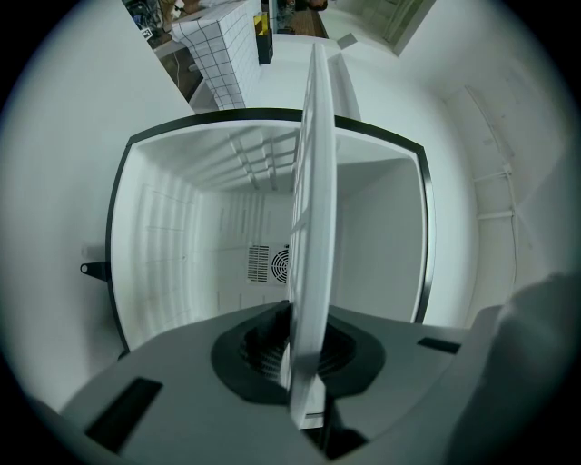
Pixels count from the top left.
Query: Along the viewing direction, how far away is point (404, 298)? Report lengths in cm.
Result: 14.0 centimetres
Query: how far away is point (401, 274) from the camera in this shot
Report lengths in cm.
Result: 15.1 centimetres
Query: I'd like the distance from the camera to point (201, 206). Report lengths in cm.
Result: 31.5 centimetres
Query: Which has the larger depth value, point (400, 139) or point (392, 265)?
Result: Point (392, 265)
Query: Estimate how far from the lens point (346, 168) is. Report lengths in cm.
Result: 18.9 centimetres
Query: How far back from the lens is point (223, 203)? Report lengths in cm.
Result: 31.9 centimetres
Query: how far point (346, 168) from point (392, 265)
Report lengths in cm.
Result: 16.0 centimetres
